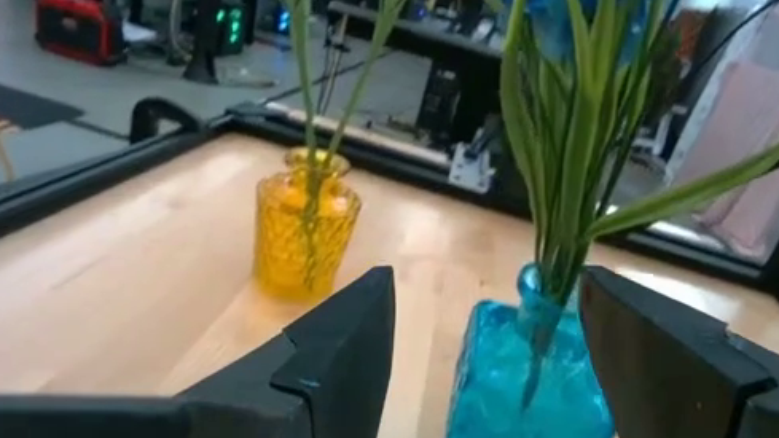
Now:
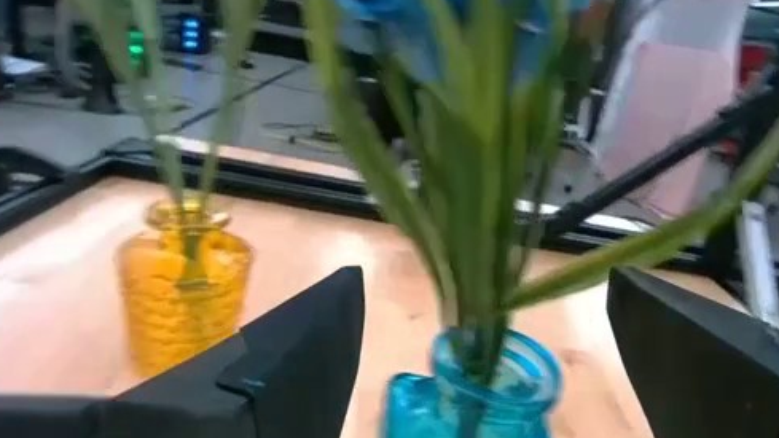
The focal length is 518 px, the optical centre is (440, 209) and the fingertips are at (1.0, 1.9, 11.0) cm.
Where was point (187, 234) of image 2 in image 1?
[313, 177]
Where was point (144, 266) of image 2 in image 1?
[275, 199]
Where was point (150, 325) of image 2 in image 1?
[276, 248]
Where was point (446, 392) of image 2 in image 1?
[527, 308]
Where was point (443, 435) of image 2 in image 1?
[520, 342]
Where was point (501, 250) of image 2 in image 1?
[590, 190]
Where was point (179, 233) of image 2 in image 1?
[307, 175]
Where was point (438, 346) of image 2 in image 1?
[525, 272]
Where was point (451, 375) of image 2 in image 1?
[532, 294]
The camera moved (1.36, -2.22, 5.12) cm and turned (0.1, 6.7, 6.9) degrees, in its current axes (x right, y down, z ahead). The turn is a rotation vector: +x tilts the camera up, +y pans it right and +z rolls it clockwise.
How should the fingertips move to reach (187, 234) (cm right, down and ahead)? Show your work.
In image 1: (313, 177)
Lens distortion: small
Without the rotation = (313, 177) rotated by (-0.1, -6.7, -6.9) degrees = (244, 197)
Shift in x = 244 − 187 = 57 px
Pixels from centre = 244 − 440 = -196 px
Depth = (focal length × move right − pixels from centre × move ahead) ÷ shift = (518 × 1.36 − (-196) × 5.12) ÷ 57 = (704.48 − (-1003.52)) ÷ 57 = 1708 ÷ 57 = 30.0 cm
Right of the camera ≈ -14.8 cm
Down from the camera ≈ 1.5 cm
Offset = (right, down, depth) − fingertips = (-14.8, 1.5, 30.0) − (1.0, 1.9, 11.0) = (-15.8, -0.4, 19.0) cm
Would closing now pinch that exact spot? no
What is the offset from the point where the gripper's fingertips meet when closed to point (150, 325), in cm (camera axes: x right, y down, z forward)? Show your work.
In image 1: (276, 248)
Lens distortion: small
Without the rotation = (276, 248) rotated by (-0.1, -6.7, -6.9) degrees = (213, 275)
Shift in x = 213 − 150 = 63 px
Pixels from centre = 213 − 440 = -227 px
Depth = (focal length × move right − pixels from centre × move ahead) ÷ shift = (518 × 1.36 − (-227) × 5.12) ÷ 63 = (704.48 − (-1162.24)) ÷ 63 = 1866.72 ÷ 63 = 29.6 cm
Right of the camera ≈ -16.8 cm
Down from the camera ≈ 6.7 cm
Offset = (right, down, depth) − fingertips = (-16.8, 6.7, 29.6) − (1.0, 1.9, 11.0) = (-17.8, 4.8, 18.6) cm
Would closing now pinch that exact spot? no
